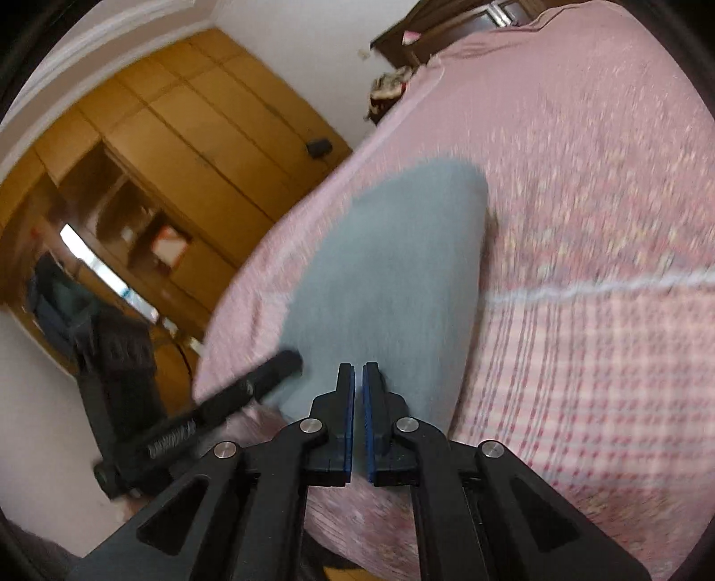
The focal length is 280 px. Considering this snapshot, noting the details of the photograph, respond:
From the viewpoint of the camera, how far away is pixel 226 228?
1.780 meters

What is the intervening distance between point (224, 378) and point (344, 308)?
1.064ft

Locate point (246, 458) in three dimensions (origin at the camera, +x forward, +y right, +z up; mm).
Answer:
(61, -30, -42)

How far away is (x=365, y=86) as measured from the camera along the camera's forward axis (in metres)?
1.992

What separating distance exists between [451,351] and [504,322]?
4.6 centimetres

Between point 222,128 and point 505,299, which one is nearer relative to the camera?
point 505,299

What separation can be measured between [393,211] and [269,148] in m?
2.349

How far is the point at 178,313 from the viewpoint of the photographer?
183.2 cm

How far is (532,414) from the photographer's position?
0.315 ft

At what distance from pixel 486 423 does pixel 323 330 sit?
0.347 feet

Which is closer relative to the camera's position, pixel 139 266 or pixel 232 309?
pixel 232 309

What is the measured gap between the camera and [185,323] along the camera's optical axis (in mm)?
1869

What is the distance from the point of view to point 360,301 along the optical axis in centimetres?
15.2

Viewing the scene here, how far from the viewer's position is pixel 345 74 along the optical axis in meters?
1.937

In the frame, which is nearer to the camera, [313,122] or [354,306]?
[354,306]

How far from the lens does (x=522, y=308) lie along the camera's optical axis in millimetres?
130

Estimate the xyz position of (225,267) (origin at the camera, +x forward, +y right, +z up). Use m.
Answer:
(1.840, -0.963, 0.247)

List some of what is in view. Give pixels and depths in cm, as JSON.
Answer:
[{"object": "pants", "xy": [393, 267], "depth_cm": 14.5}, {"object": "bedspread", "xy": [581, 223], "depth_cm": 12.0}]
